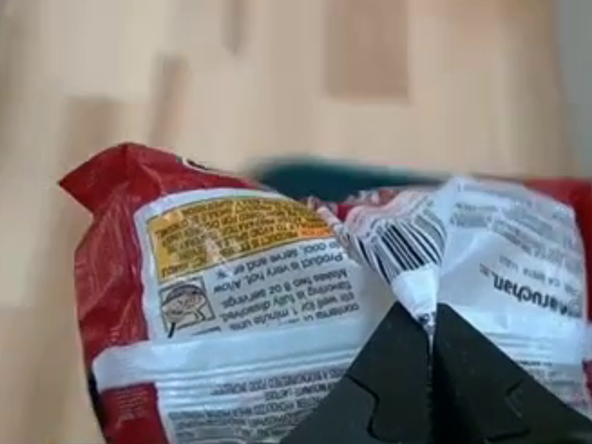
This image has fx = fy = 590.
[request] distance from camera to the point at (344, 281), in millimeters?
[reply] The point at (344, 281) sits about 101 mm away.
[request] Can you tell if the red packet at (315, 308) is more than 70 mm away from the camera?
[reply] Yes.
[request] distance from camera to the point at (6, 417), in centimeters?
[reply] Its depth is about 22.4 cm.
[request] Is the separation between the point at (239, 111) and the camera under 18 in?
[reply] Yes.
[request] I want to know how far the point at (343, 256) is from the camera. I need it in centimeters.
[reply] Its depth is about 10.3 cm.
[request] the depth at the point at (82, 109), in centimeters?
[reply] Roughly 28.5 cm.
